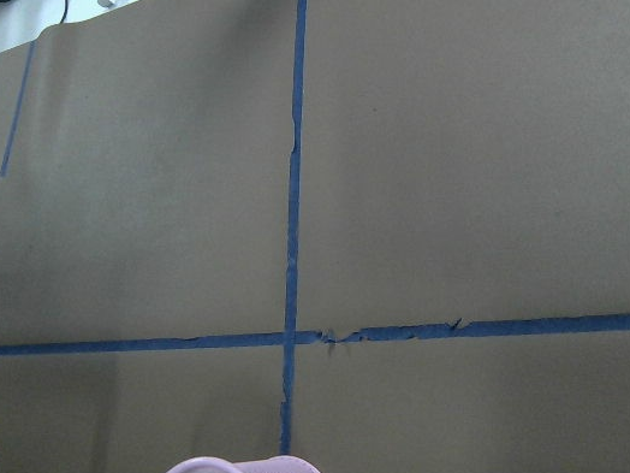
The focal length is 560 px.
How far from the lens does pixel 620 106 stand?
1.211 feet

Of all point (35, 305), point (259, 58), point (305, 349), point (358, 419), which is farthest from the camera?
point (35, 305)

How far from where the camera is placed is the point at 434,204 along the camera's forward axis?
410 mm

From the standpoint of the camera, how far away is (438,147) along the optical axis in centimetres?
42.2

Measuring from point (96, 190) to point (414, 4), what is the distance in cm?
36.3

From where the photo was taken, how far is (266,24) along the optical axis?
0.542 meters

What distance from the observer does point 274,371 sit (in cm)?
42.8

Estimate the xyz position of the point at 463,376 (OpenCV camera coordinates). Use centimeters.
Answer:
(9.8, 9.2, 36.5)

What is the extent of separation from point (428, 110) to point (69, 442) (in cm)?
42.1

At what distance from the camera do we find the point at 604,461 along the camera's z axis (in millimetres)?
317

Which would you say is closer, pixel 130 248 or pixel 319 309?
pixel 319 309

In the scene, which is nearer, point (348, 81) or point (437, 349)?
point (437, 349)

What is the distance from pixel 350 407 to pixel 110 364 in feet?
0.775

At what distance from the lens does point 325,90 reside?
48.7 centimetres

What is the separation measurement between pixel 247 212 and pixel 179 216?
7.5 centimetres

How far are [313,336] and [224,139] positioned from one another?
213mm

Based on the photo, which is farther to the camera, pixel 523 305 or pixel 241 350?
pixel 241 350

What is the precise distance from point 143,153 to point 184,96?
71 mm

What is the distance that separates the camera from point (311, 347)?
1.378ft

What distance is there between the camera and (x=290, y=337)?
16.97 inches

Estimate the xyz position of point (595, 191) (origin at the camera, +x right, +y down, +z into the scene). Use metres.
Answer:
(0.185, -0.029, 0.361)

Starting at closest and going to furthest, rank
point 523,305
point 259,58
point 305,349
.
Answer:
point 523,305 < point 305,349 < point 259,58

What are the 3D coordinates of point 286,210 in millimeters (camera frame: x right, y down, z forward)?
(-24, -22, 467)
